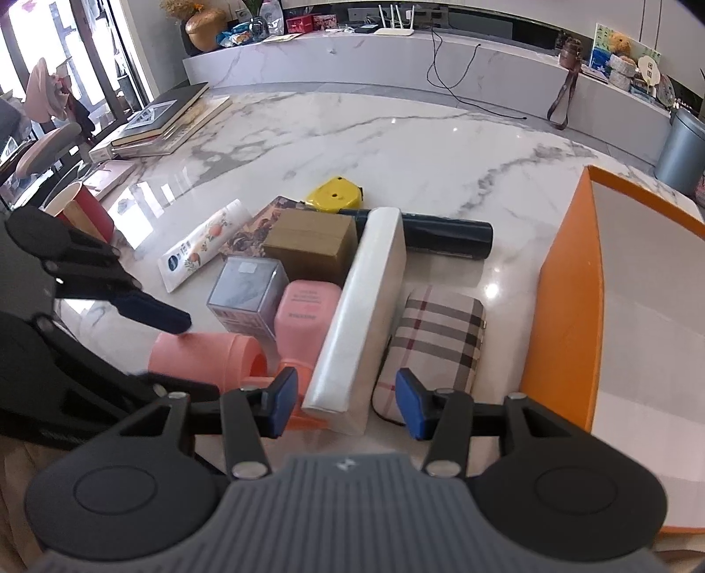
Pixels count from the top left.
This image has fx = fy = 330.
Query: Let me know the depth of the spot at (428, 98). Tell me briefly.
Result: Close to 1349mm.
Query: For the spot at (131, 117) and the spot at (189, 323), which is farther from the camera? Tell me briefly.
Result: the spot at (131, 117)
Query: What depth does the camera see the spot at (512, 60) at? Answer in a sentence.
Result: It's roughly 1061mm from the lens.
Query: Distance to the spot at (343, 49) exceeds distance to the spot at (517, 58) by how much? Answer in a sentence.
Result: That's about 346mm.
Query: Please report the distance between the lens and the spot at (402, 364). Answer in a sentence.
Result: It's 205mm away.
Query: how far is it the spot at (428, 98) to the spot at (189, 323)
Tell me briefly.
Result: Estimated: 1583mm.
